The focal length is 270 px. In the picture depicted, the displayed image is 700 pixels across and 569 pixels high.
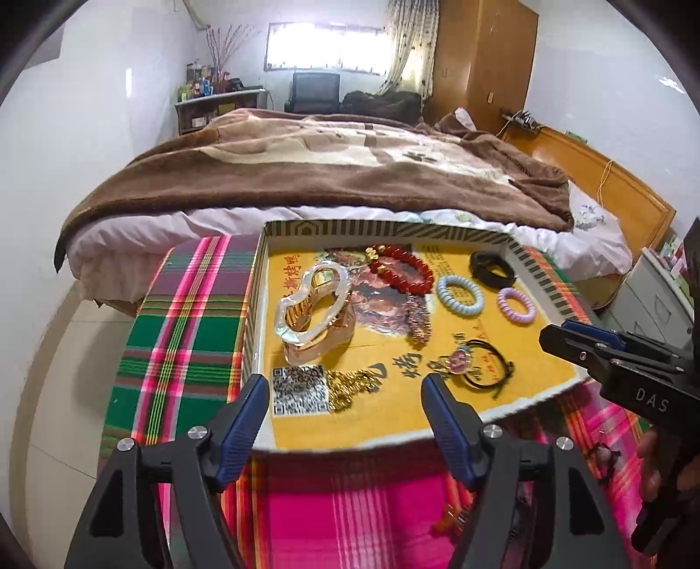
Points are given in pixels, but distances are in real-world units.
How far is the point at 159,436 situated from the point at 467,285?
31.2cm

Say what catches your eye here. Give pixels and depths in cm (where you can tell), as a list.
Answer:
- brown blanket (328, 175): 58.6 cm
- black band (492, 266)
- gold chain (348, 388)
- red bead bracelet (400, 272)
- grey cabinet (648, 298)
- blue coil tie (460, 296)

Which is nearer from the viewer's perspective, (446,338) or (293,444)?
(293,444)

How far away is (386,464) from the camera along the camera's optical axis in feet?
0.49

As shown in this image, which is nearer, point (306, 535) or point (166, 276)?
point (306, 535)

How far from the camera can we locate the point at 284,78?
67.80 inches

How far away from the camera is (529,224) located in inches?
24.41

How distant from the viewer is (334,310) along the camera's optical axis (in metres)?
0.18

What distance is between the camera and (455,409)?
8.7 cm

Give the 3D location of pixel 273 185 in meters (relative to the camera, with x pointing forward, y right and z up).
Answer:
(0.502, -0.153, 0.250)

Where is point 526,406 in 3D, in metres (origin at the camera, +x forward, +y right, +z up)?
(0.148, 0.126, -0.070)

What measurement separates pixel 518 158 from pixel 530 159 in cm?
6.9

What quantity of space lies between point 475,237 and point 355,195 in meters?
0.27

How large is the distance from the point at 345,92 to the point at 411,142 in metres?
1.47

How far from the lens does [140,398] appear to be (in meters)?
0.15

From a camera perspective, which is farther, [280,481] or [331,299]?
[331,299]

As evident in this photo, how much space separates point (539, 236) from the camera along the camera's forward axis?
1.863 ft

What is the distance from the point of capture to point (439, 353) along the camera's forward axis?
21.0 cm
